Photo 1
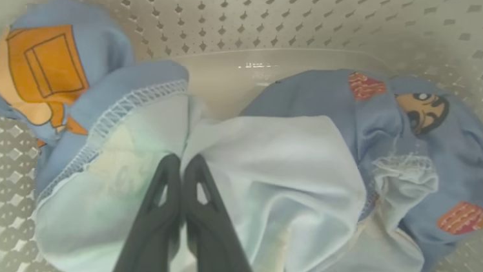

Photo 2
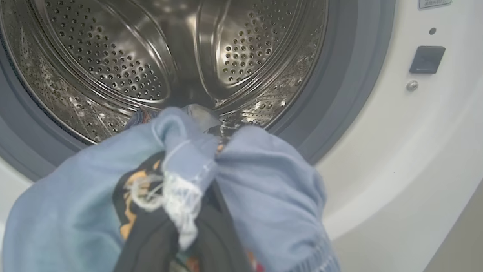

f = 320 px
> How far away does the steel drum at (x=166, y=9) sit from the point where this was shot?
479 mm.
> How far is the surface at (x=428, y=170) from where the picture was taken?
307 mm.
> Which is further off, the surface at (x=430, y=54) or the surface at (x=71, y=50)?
The surface at (x=71, y=50).
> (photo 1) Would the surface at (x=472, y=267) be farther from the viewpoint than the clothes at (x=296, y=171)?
Yes.
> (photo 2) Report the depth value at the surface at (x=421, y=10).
237 mm.
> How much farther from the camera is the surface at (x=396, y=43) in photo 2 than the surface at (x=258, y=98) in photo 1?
61 mm.
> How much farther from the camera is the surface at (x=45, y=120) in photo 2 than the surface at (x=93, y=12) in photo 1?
169 mm.
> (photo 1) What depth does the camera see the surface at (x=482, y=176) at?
148 mm.
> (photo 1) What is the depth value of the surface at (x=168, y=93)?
105 mm.
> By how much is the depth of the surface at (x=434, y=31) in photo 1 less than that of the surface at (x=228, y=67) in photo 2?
414 mm.
